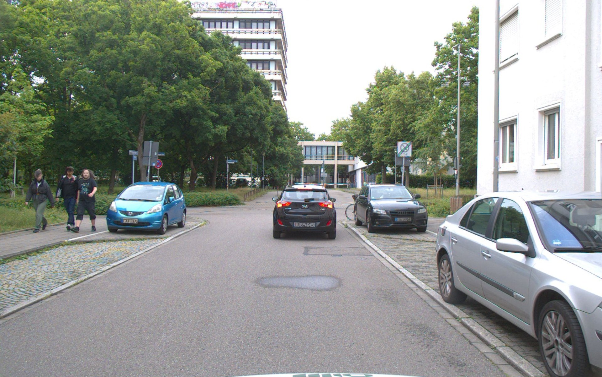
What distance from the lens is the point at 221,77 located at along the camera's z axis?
1597 inches

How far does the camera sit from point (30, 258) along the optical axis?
34.6 feet

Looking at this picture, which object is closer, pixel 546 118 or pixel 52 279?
pixel 52 279

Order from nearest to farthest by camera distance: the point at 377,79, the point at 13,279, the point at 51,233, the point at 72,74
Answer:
1. the point at 13,279
2. the point at 51,233
3. the point at 72,74
4. the point at 377,79

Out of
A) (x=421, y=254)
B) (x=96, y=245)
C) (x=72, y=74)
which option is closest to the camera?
(x=421, y=254)

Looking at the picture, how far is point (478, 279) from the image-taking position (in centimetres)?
563

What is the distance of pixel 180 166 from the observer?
59.3 m

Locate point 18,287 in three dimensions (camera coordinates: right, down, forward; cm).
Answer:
(-445, 151, 785)

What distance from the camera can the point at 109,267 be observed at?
9712mm

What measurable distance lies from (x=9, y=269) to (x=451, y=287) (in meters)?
7.85

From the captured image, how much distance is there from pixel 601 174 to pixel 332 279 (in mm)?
6772

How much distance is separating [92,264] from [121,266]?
75cm

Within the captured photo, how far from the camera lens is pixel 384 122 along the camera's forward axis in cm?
5297

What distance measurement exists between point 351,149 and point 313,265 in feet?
161

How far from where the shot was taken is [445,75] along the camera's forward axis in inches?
1357

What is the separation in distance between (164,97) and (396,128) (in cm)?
2529

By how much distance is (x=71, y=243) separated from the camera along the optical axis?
502 inches

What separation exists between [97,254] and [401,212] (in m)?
8.36

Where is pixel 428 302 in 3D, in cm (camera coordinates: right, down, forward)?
(161, 146, 666)

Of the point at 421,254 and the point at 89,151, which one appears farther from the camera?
the point at 89,151

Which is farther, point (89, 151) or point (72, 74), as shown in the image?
point (89, 151)

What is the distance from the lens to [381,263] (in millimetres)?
9885

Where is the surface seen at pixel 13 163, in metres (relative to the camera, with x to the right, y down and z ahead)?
(-9.28, -0.67, 16.04)
